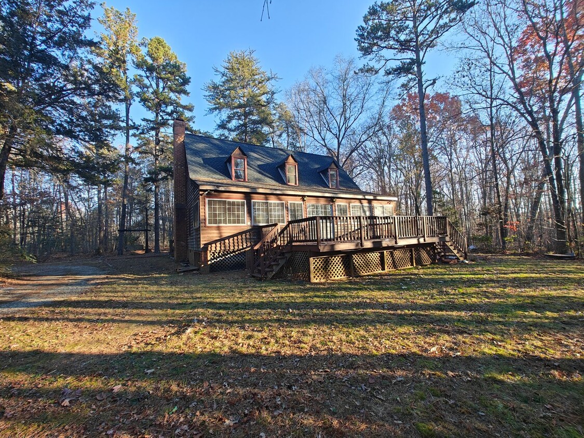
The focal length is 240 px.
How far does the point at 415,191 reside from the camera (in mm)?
26281

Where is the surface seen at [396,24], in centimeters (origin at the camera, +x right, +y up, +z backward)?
(686, 1272, -1599)

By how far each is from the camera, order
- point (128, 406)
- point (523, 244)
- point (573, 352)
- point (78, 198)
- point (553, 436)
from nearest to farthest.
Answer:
point (553, 436), point (128, 406), point (573, 352), point (523, 244), point (78, 198)

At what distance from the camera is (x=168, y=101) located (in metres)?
24.2

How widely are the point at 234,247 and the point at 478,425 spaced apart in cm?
1132

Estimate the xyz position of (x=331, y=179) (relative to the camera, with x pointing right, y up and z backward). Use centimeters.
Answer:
(303, 301, -1875)

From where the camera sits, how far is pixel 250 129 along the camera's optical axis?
2808 centimetres

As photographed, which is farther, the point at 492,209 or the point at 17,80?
the point at 492,209

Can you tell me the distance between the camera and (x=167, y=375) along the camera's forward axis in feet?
10.7

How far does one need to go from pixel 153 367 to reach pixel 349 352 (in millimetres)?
2838

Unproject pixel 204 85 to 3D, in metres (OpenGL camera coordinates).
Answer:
(-10.28, 15.61, -28.64)

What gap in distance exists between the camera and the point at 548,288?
21.4 feet

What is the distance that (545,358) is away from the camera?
3.30m

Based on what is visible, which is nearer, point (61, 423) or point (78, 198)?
point (61, 423)

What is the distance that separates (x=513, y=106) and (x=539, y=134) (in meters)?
2.06

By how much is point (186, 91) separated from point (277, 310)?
89.5 ft

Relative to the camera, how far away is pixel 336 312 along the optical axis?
5.38 meters

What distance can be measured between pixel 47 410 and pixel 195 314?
2.94 m

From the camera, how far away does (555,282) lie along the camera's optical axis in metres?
7.14

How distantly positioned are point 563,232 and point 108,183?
25944 mm

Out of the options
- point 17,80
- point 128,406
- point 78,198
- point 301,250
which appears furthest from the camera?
point 78,198

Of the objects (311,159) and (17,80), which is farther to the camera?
(311,159)

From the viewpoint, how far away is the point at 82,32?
12.8m
